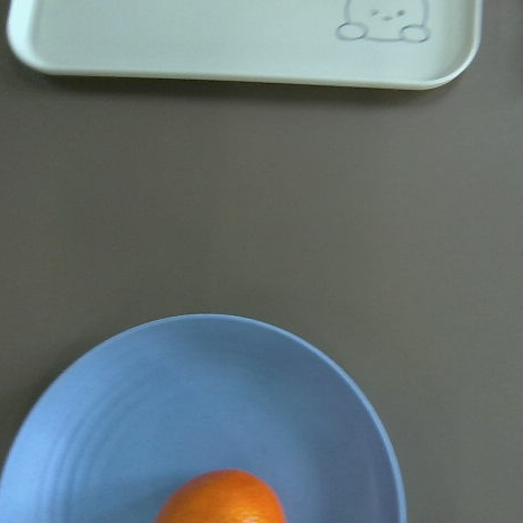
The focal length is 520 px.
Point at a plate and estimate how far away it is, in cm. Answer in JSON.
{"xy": [183, 397], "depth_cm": 27.2}
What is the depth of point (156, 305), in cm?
28.7
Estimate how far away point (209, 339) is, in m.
0.263
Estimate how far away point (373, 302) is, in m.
0.281
